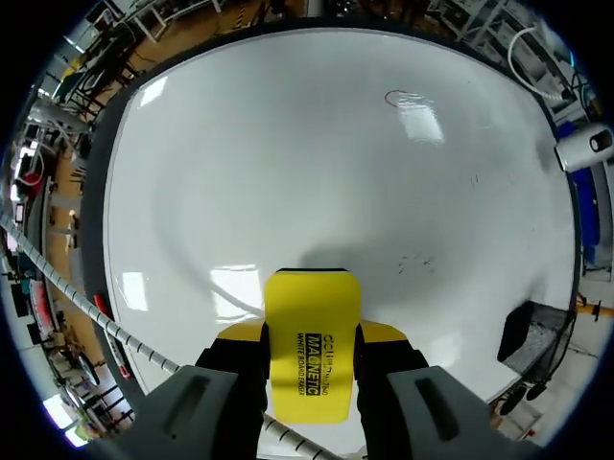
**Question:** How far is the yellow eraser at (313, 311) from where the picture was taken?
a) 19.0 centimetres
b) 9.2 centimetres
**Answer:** b

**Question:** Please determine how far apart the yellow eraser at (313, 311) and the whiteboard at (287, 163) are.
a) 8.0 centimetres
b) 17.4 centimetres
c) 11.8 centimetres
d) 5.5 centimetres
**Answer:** c

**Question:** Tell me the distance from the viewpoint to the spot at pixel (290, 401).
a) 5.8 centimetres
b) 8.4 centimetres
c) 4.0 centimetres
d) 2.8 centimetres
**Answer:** b

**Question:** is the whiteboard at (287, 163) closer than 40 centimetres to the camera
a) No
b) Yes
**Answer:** b

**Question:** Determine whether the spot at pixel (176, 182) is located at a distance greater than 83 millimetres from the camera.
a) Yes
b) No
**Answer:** a

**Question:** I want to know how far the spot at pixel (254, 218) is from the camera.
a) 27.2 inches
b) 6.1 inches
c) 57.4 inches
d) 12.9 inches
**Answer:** b

